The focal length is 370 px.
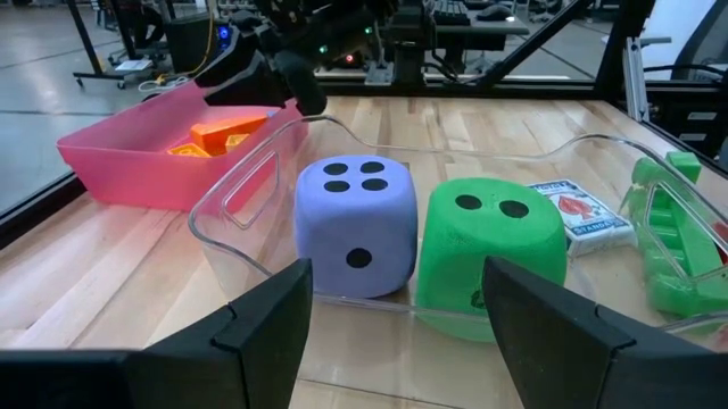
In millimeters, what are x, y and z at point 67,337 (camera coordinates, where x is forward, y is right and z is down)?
(243, -200, 86)

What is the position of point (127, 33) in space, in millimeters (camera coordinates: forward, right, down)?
(4167, -2735, -2002)

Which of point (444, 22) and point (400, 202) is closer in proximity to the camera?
point (400, 202)

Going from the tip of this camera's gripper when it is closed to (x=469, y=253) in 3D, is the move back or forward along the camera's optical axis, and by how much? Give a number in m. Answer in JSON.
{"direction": "forward", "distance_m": 0.092}

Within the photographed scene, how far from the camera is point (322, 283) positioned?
0.849 ft

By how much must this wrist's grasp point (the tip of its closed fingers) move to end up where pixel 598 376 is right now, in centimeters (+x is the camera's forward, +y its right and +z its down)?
(-4.9, 2.8, 0.9)

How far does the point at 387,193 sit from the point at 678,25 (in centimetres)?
217.6

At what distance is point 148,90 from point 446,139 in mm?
4132

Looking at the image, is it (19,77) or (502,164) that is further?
(19,77)

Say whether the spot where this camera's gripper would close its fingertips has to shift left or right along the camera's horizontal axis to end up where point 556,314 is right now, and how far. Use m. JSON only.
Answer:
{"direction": "right", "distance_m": 0.026}

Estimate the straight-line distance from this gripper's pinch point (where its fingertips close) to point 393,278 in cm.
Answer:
14.8

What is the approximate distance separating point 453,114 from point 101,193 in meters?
0.51

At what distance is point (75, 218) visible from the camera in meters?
0.36

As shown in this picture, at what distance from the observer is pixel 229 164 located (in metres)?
0.34

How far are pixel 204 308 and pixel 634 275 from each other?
32.7 cm

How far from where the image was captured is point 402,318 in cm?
25.6

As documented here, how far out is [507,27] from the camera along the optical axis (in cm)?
108.3

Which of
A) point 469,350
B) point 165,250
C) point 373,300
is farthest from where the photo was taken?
point 165,250

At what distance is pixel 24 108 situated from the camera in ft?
10.88

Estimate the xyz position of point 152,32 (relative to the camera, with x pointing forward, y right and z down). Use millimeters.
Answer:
(4341, -2549, -2097)

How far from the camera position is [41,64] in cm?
430.7

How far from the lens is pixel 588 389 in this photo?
0.206ft

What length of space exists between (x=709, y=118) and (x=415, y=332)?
2.571 feet

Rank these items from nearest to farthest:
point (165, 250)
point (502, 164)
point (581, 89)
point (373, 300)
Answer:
point (373, 300) → point (165, 250) → point (502, 164) → point (581, 89)

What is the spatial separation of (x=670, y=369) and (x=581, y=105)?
733 millimetres

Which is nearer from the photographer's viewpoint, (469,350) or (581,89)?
(469,350)

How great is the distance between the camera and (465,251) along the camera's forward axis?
20.2cm
